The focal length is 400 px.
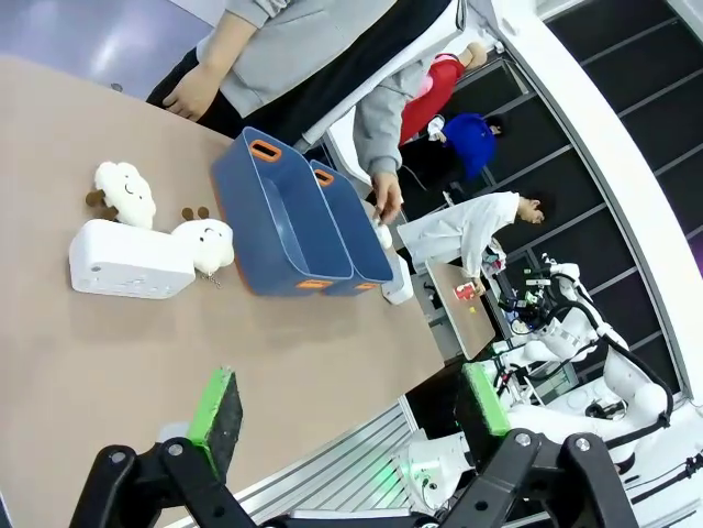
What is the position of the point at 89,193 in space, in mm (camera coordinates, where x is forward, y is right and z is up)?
(396, -311, 91)

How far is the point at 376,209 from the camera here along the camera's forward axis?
1283 mm

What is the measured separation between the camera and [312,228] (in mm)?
750

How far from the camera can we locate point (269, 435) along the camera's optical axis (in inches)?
18.87

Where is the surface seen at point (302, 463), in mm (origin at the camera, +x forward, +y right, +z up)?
(680, -90, -360)

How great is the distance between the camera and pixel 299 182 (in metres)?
0.772

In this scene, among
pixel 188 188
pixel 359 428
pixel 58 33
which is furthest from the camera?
pixel 58 33

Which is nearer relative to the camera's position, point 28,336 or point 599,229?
point 28,336

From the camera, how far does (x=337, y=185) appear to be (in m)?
0.932

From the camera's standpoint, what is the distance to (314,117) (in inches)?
35.59

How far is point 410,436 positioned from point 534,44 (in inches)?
192.65

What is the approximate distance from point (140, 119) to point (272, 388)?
451 millimetres

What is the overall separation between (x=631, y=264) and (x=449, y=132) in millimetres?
2463

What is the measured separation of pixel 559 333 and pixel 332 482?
78.7 cm

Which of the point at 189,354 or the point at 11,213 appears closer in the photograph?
the point at 11,213

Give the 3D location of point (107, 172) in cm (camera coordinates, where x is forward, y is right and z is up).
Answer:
(39.4, -28.4, 11.3)

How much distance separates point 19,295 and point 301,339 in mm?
439

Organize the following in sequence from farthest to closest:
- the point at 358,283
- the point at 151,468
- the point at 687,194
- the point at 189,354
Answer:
1. the point at 687,194
2. the point at 358,283
3. the point at 189,354
4. the point at 151,468

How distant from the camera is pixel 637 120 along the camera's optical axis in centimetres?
342.5

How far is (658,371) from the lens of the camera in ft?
10.639

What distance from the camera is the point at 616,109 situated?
354.4cm

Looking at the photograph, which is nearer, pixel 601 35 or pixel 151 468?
pixel 151 468

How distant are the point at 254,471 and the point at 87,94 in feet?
1.822
